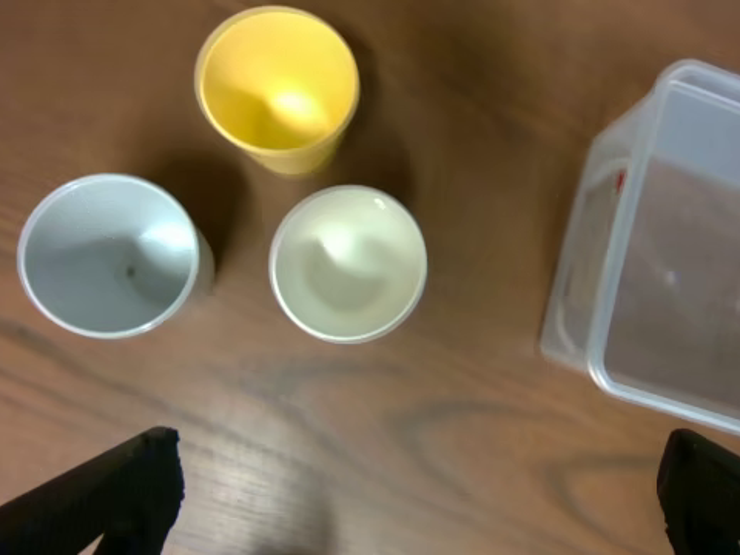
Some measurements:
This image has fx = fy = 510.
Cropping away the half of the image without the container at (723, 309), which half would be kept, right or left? right
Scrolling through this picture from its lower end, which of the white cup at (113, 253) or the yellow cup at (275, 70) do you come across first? the white cup
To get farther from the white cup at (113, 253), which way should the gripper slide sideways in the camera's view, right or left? right
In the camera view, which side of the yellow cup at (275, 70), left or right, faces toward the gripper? right
